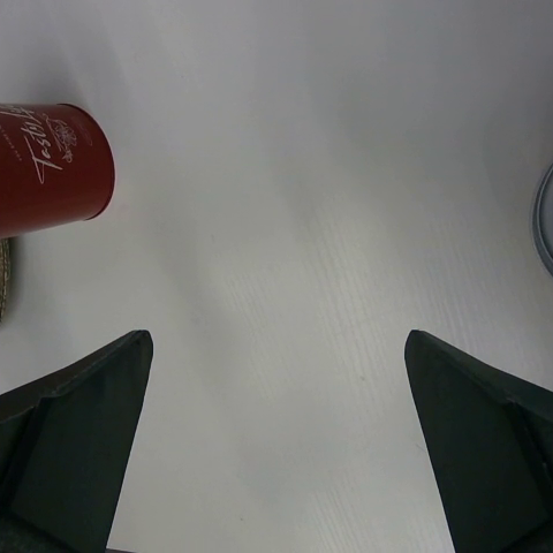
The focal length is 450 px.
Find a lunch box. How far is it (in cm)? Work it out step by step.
Pixel: (24, 168)
Endpoints: (12, 105), (12, 235)
Apparent span = 235 - 105 = 130 px
Physical span ≈ 8.0 cm
Distance = focal length × physical span / apparent span = 450 × 8.0 / 130 = 27.7 cm
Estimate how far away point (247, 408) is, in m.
0.337
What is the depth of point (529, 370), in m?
0.237
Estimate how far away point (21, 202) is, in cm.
26.9
